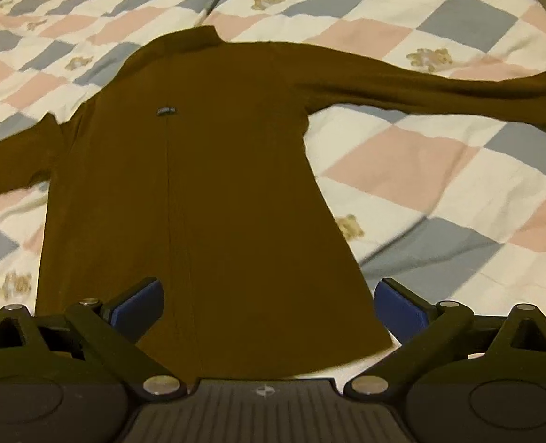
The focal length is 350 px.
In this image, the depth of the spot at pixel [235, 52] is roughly 0.55 m.
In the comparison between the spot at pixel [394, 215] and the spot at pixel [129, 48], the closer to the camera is the spot at pixel [394, 215].
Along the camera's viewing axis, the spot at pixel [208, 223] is 0.42 m out.
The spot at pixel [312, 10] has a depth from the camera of 0.58 m.
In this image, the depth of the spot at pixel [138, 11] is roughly 0.66 m.
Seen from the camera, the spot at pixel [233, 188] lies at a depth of 0.43 m.
